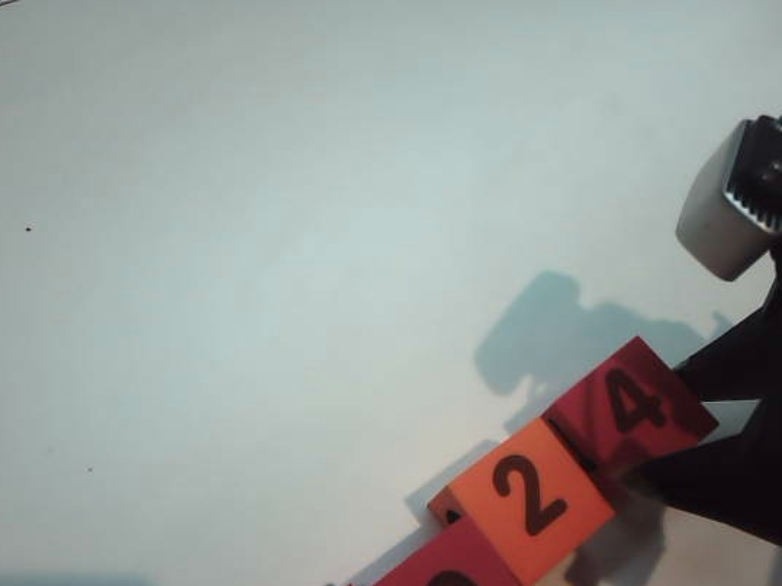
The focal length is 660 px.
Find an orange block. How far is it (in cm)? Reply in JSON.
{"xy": [527, 493], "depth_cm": 26.7}
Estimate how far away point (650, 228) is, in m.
0.388
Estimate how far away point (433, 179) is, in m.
0.382
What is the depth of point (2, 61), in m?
0.374
